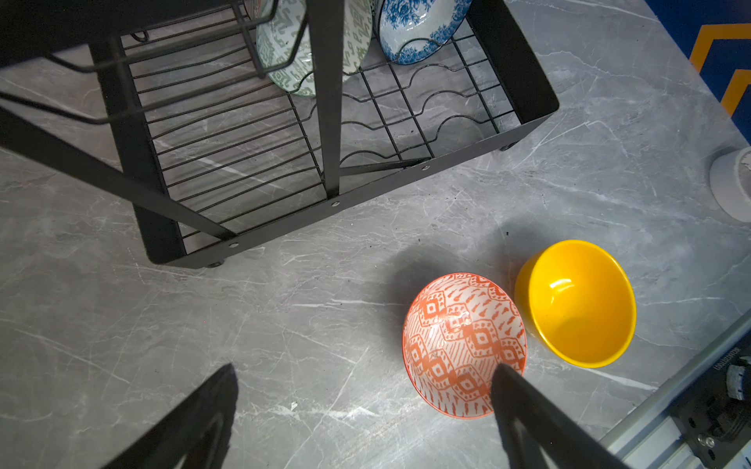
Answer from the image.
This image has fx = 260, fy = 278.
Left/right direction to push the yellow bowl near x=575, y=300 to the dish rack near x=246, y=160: left.
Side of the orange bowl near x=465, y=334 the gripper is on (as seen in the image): left
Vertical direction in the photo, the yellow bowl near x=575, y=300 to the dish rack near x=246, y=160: up.
